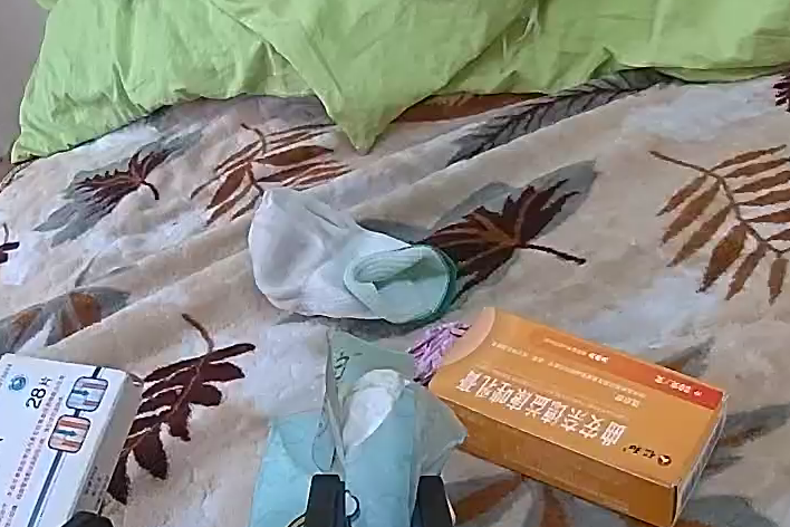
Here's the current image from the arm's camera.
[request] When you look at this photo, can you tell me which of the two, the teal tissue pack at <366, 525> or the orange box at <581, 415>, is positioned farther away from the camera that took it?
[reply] The orange box.
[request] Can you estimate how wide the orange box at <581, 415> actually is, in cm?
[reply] 5 centimetres.
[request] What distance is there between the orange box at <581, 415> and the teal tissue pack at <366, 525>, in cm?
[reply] 13 centimetres.
